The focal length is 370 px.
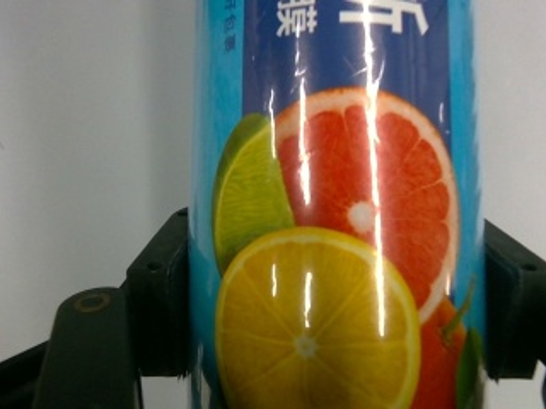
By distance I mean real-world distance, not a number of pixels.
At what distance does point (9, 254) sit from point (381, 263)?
192 millimetres

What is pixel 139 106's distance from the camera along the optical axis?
195 millimetres

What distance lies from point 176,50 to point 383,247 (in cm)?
17.9

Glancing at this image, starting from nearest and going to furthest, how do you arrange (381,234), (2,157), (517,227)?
(381,234), (2,157), (517,227)

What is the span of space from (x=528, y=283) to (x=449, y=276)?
0.057 ft

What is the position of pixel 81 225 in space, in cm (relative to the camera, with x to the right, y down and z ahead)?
(-9.6, 1.1, 18.9)

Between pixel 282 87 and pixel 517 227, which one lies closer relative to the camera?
pixel 282 87

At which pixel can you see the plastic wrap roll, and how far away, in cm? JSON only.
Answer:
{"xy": [330, 212], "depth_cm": 6.0}

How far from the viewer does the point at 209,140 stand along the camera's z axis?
2.73 inches

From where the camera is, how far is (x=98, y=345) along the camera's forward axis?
2.23 inches

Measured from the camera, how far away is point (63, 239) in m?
0.188

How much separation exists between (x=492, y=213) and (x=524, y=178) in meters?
0.034

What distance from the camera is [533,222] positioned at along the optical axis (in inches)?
9.03

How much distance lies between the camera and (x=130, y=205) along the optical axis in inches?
7.60

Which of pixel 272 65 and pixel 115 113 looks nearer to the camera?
pixel 272 65

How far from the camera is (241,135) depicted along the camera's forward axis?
0.065 m

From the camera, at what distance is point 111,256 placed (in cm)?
19.1

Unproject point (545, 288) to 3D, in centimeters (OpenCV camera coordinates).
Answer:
(5.1, 1.6, 6.7)
